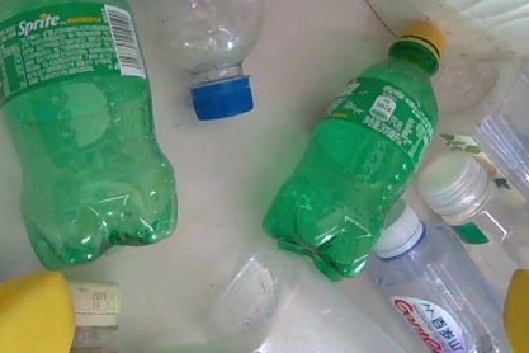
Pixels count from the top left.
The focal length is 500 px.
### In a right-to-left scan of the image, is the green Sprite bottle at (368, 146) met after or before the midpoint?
before

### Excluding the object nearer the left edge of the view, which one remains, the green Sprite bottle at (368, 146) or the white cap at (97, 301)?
the green Sprite bottle

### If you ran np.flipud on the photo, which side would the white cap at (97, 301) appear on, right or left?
left

